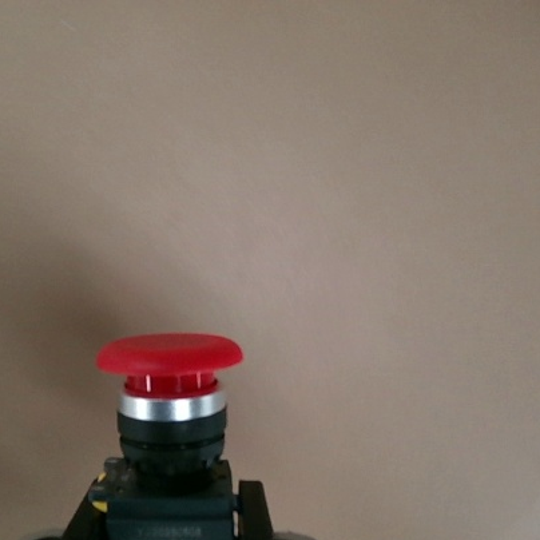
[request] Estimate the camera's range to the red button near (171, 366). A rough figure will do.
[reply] ~14 cm
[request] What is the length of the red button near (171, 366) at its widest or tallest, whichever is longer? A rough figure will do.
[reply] ~4 cm
